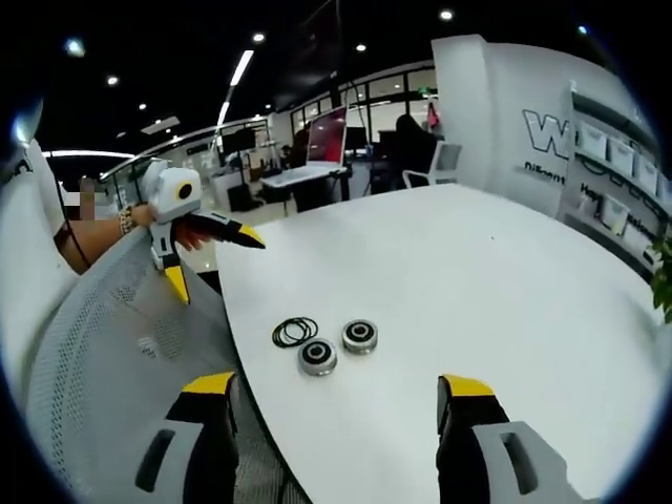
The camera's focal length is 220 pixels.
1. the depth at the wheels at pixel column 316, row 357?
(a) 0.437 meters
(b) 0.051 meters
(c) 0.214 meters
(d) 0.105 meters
c
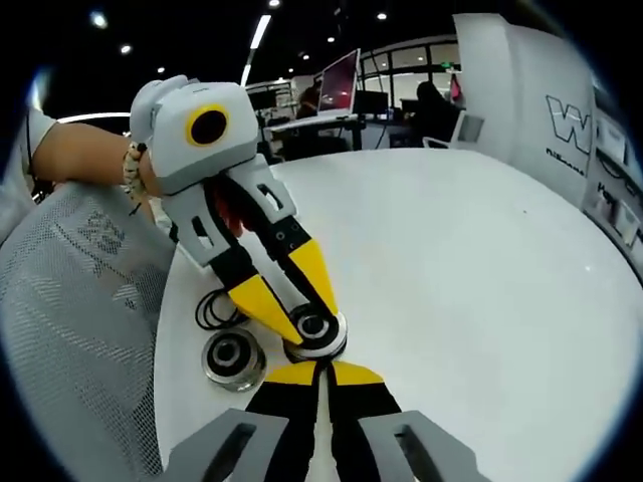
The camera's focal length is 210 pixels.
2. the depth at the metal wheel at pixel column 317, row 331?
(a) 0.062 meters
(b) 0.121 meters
b
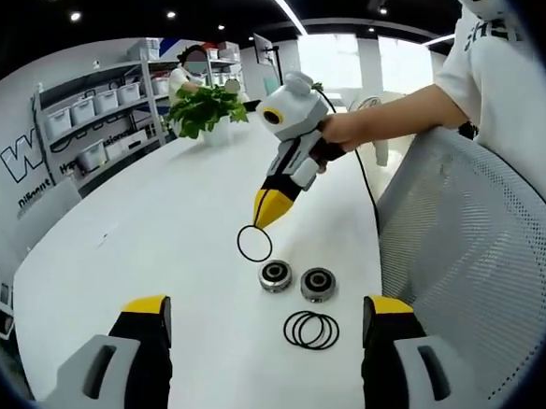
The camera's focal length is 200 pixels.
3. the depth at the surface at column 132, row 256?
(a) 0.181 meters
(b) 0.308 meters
b
